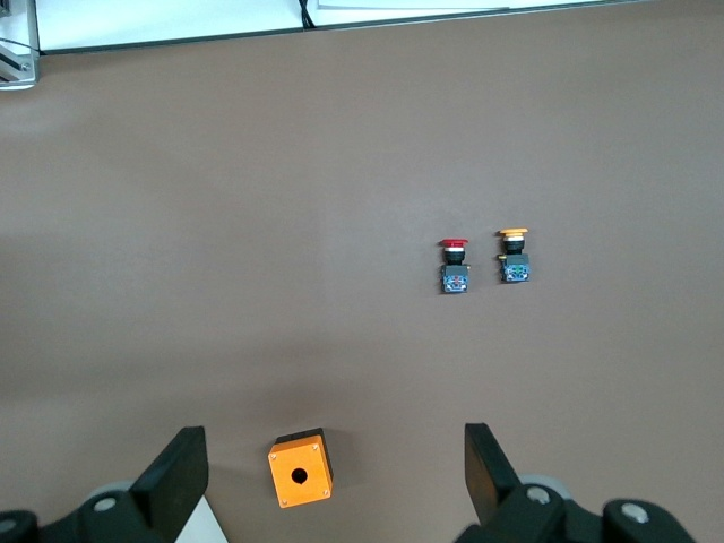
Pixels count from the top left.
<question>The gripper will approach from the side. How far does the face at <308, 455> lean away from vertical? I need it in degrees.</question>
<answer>88</answer>
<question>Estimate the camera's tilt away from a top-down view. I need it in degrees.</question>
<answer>1</answer>
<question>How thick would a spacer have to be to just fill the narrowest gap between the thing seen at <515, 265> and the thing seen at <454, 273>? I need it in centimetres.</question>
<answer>5.1</answer>
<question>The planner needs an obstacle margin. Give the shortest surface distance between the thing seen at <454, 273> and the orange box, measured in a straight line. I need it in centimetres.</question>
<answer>26.5</answer>
